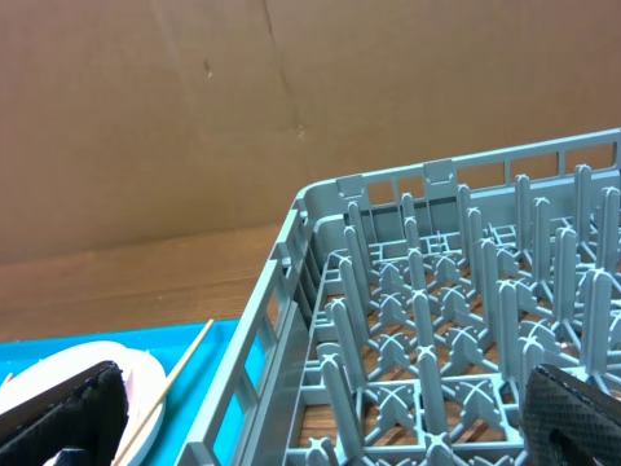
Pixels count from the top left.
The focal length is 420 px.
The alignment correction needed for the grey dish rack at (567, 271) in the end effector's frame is 0.175 meters right and 0.081 meters down.
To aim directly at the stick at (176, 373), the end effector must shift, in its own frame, down.
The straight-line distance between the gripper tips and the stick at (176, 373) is 0.288 meters.
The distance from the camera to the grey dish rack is 0.302 meters.
